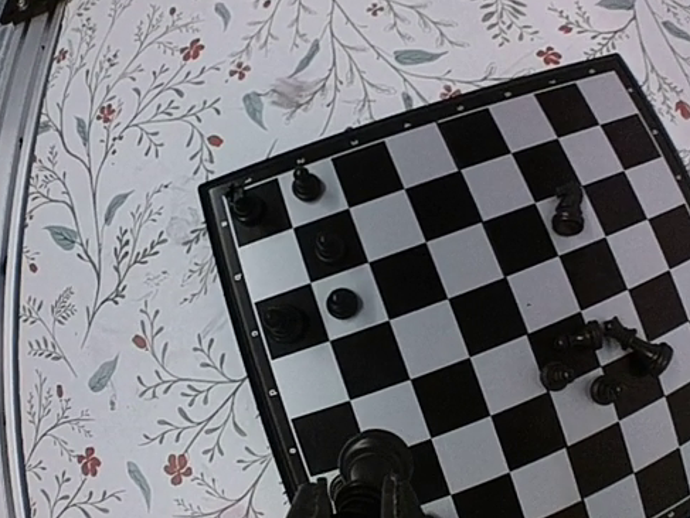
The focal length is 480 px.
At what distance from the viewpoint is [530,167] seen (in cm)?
25.2

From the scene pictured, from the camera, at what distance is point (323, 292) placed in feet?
0.81

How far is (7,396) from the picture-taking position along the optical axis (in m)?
0.27

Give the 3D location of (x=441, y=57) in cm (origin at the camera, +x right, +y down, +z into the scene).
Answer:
(6.3, -13.1, 29.2)

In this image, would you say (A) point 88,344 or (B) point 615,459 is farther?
(A) point 88,344

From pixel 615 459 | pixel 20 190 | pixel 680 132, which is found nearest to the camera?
pixel 615 459

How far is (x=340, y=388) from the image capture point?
234mm

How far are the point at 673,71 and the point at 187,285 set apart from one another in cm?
36.2

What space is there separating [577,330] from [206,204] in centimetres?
21.3

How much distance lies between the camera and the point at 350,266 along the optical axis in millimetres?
248

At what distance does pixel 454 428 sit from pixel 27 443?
27.1 cm

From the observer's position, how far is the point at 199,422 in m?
0.25

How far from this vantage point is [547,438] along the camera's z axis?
0.715 feet

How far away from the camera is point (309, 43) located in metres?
0.30

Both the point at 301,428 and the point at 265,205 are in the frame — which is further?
the point at 265,205

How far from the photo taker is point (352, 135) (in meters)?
0.27

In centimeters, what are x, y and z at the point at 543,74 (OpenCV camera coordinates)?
(12.2, -11.3, 26.5)

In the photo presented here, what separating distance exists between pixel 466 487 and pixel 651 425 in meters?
0.11

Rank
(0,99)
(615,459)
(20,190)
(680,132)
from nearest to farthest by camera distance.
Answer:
(615,459), (680,132), (20,190), (0,99)

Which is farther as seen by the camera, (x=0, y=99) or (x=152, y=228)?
(x=0, y=99)

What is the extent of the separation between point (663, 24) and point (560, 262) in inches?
9.03

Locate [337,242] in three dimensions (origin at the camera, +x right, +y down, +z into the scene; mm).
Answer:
(-4, -8, 244)
